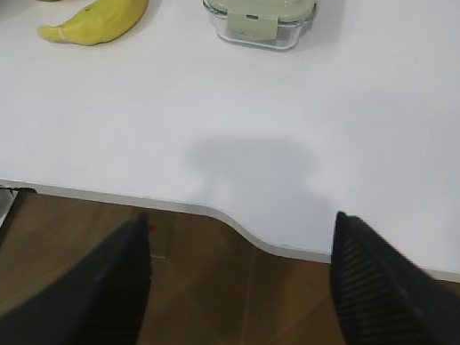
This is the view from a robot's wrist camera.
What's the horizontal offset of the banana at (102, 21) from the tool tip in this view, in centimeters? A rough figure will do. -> Maybe 12 cm left.
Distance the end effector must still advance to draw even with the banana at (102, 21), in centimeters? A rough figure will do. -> It's 33 cm.
